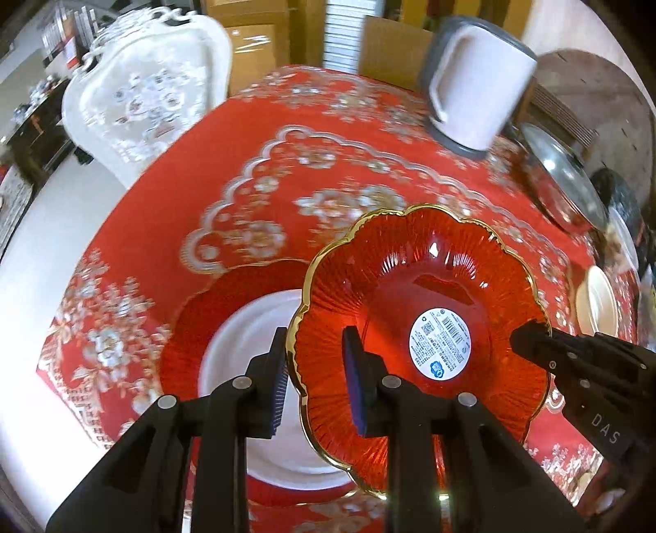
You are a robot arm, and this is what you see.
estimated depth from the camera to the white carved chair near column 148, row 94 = 438 millimetres
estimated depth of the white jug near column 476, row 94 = 258 millimetres
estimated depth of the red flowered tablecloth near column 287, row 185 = 305 millimetres
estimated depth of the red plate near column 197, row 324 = 186 millimetres
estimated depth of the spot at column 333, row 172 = 318 millimetres
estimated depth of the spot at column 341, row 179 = 312 millimetres
